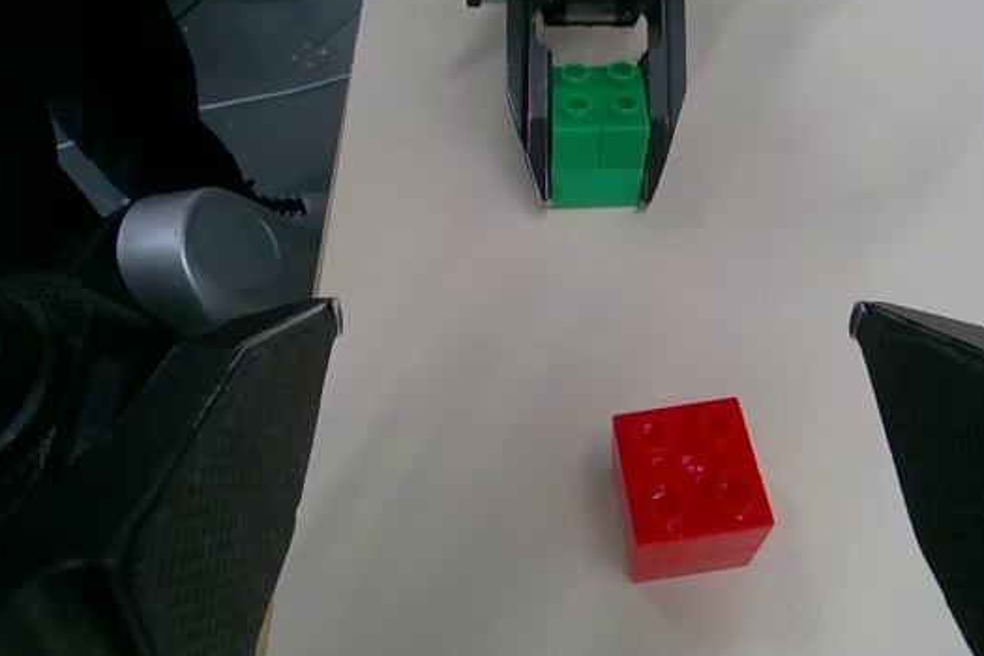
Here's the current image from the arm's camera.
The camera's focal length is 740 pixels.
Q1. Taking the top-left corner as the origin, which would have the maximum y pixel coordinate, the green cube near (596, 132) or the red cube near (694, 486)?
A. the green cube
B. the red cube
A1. B. the red cube

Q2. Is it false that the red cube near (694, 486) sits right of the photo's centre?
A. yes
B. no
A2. B. no

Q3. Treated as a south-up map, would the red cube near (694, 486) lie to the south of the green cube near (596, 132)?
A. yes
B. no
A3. B. no

